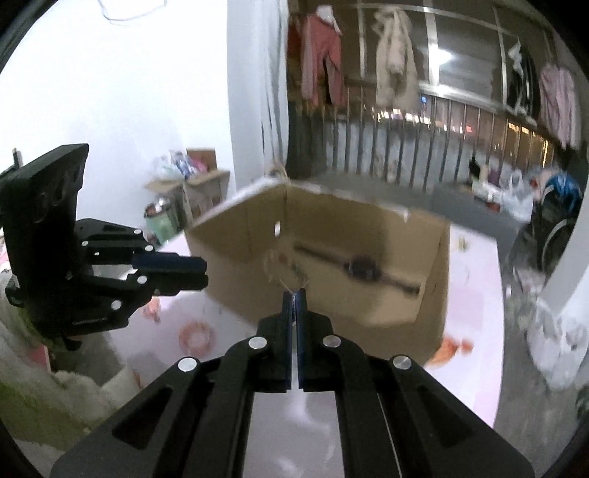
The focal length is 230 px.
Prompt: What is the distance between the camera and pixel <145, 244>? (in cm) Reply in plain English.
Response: The camera is separated from pixel <145, 244> by 15.9 cm.

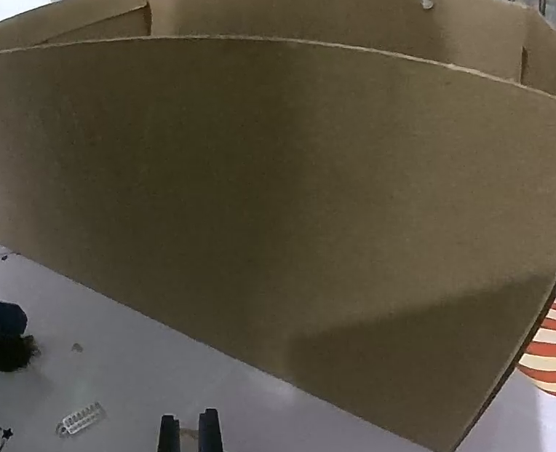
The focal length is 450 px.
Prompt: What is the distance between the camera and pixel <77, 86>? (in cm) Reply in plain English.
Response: The camera is separated from pixel <77, 86> by 11.0 cm.

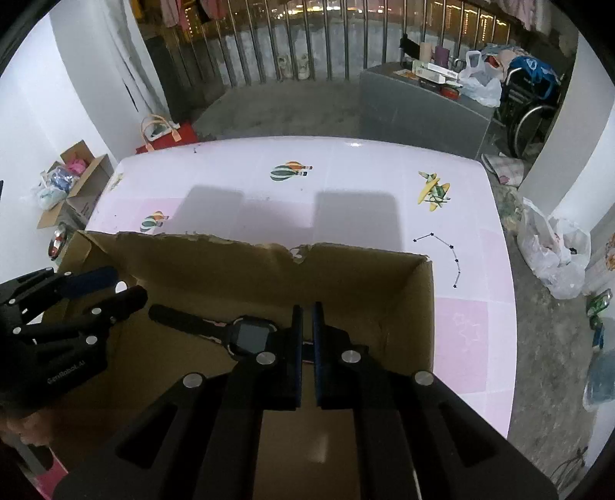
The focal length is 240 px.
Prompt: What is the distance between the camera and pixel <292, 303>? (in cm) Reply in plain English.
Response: The camera is separated from pixel <292, 303> by 19.4 cm.

